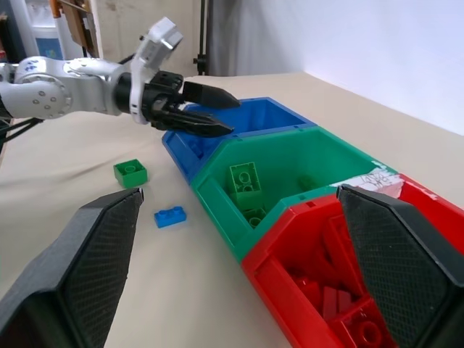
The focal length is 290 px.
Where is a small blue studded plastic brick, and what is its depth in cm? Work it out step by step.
Location: (164, 217)
Edges: (155, 220), (185, 213)
Apparent span = sqrt((185 - 155)^2 + (220 - 213)^2) = 31 px
Actual span ≈ 3.2 cm
Depth = focal length * actual span / apparent span = 290 * 3.2 / 31 = 29.9 cm
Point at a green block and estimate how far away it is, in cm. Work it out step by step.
Location: (131, 174)
Edges: (116, 178), (146, 170)
Apparent span = sqrt((146 - 116)^2 + (178 - 170)^2) = 31 px
Actual span ≈ 3.8 cm
Depth = focal length * actual span / apparent span = 290 * 3.8 / 31 = 35.5 cm
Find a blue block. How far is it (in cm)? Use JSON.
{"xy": [259, 116], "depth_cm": 44.7}
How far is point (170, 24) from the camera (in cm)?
29.4
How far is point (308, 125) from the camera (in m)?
0.36
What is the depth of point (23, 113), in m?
0.30
